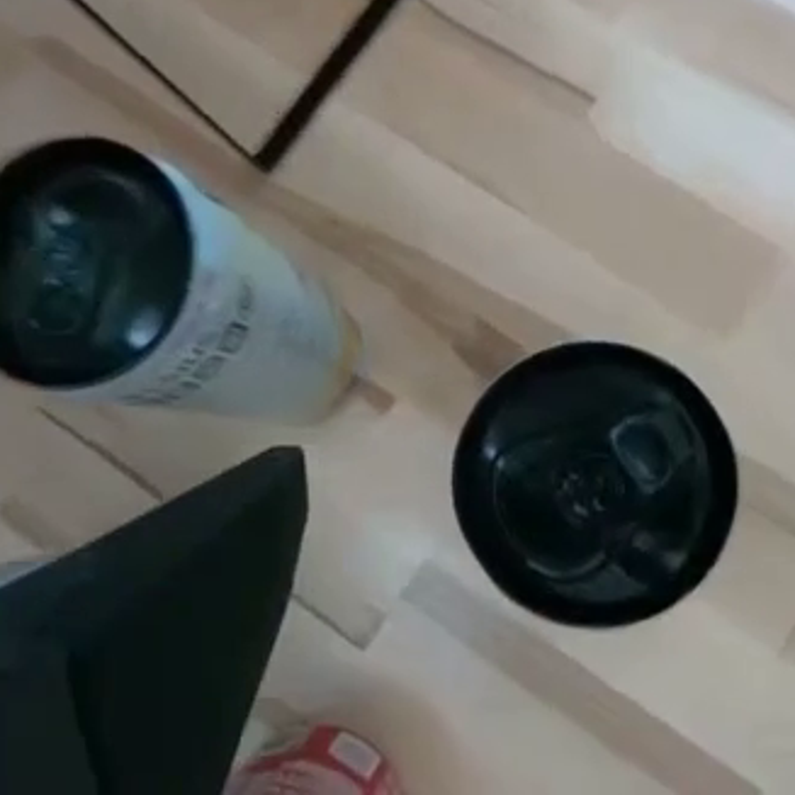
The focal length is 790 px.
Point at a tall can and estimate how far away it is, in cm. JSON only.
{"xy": [132, 305], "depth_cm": 16.2}
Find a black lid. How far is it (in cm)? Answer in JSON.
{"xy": [71, 249], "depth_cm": 16.6}
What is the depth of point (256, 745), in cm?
29.9
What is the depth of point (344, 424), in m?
0.312
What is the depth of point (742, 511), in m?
0.298
